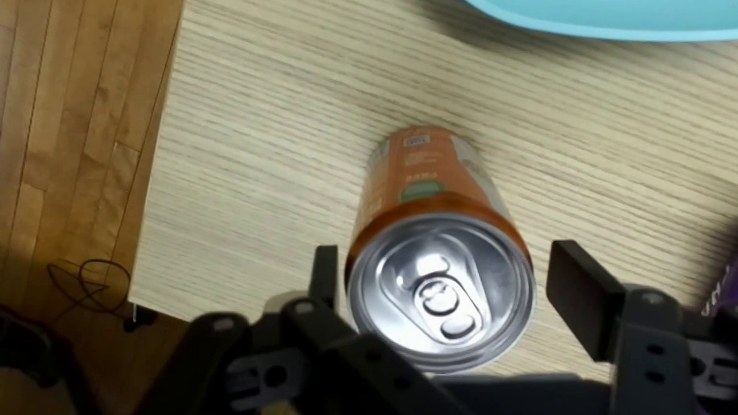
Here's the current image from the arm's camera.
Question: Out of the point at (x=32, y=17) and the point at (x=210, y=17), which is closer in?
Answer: The point at (x=210, y=17).

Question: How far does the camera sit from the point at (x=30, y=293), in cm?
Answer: 118.3 centimeters.

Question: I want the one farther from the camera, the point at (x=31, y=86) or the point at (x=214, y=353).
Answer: The point at (x=31, y=86).

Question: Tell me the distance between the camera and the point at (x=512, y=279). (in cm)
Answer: 14.0 centimeters.

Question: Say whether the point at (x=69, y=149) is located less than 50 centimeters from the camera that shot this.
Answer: No.

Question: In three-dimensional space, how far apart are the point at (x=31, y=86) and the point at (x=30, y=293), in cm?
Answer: 51.5 centimeters.

